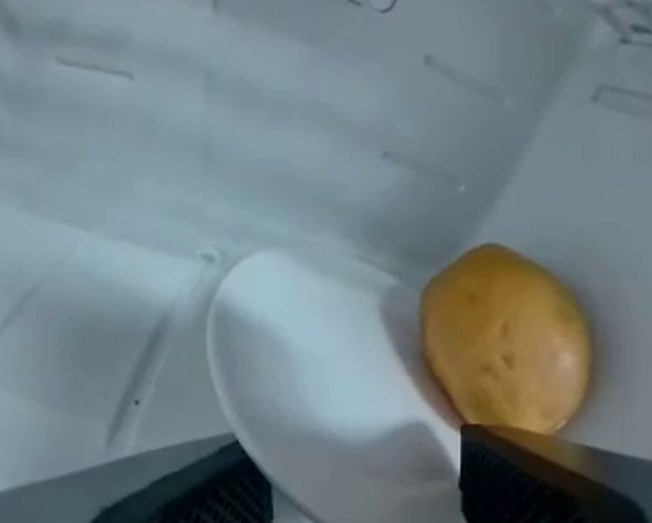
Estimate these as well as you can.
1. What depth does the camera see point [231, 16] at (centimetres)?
I'd say 14.8 centimetres.
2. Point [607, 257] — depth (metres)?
I'd say 0.103 metres.
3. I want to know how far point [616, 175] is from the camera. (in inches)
About 4.3 inches.
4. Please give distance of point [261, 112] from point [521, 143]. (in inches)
6.2 inches or so.
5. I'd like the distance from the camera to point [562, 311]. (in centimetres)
Estimated at 10.0 centimetres.
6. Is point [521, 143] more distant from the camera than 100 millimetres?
Yes.
